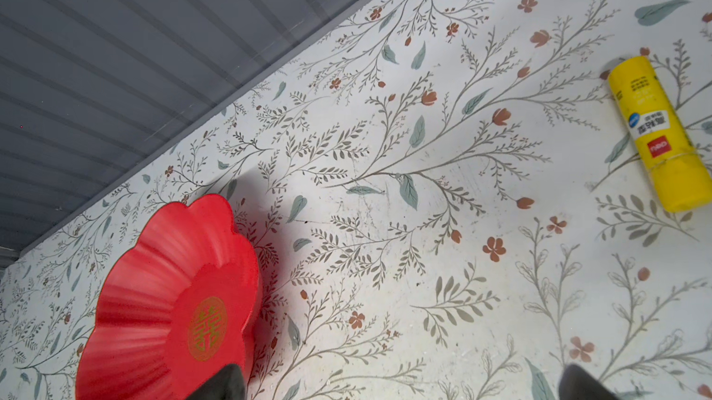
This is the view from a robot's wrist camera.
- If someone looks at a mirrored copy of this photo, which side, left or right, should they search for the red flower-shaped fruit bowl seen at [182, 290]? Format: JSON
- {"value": "right"}
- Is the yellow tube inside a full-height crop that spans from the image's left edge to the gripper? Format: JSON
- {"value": "no"}
